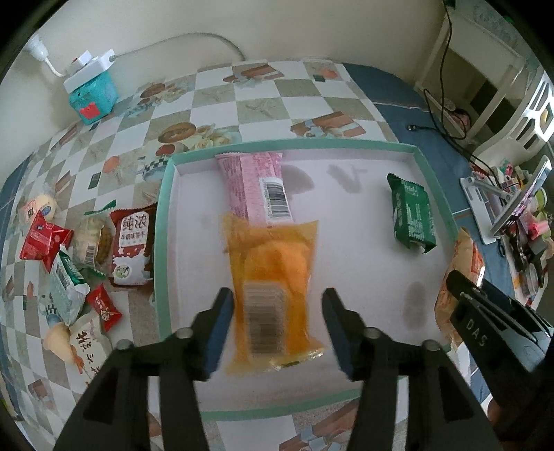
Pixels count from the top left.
Vertical direction only, in the image: which way is the red pouch at <99, 298> from the small pink packet at <252, 177>, up or down? Down.
If the robot picked up the red pouch at <99, 298>, would it need to carry it left or right to reach the small pink packet at <252, 177>? Right.
Does the width of the small pink packet at <252, 177> fall short of 100 mm? Yes.
